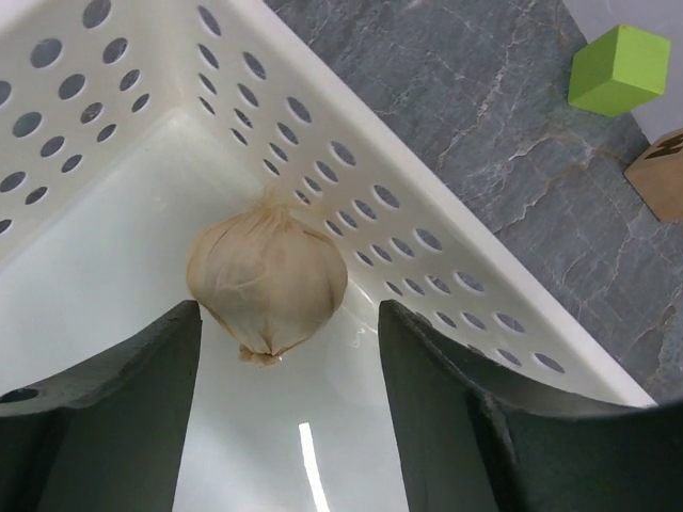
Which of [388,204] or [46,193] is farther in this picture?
[46,193]

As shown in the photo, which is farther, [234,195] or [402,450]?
[234,195]

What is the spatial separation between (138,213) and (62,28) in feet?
0.257

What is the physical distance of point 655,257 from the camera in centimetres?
22.2

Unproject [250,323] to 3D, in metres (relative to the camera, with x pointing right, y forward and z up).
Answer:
(-0.027, 0.134, -0.020)

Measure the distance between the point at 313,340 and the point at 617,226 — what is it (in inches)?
5.80

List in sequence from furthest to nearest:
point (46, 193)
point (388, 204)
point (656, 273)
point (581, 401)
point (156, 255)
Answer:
point (656, 273), point (156, 255), point (46, 193), point (388, 204), point (581, 401)

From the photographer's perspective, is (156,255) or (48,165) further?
(156,255)

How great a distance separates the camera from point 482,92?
0.206 m

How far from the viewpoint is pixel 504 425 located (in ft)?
0.211

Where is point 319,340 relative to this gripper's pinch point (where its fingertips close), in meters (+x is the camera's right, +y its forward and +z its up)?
(0.008, 0.025, -0.015)

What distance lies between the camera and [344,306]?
0.177 metres

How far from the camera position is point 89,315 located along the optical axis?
154 millimetres

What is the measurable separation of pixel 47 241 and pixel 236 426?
9.4cm

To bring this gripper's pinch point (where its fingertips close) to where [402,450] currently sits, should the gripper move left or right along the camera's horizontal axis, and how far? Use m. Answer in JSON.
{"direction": "right", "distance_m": 0.033}

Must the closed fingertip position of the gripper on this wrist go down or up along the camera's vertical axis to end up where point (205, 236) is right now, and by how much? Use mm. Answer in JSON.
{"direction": "up", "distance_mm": 23}

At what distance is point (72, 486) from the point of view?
61 millimetres

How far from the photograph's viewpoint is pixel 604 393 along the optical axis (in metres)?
0.116

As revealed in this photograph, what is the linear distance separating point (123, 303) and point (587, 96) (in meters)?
0.208

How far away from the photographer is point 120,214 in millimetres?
159

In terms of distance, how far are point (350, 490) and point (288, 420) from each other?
0.035 metres

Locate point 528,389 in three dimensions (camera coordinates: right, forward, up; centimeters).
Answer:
(3.2, 8.2, -2.3)

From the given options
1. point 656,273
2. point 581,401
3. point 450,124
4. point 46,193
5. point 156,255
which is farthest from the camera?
point 656,273

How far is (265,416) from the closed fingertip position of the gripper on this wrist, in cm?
4.7

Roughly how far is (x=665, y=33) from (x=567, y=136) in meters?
0.073

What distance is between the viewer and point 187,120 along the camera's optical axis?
16.5cm

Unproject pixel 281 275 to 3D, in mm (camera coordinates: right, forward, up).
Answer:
(-18, 132, -6)
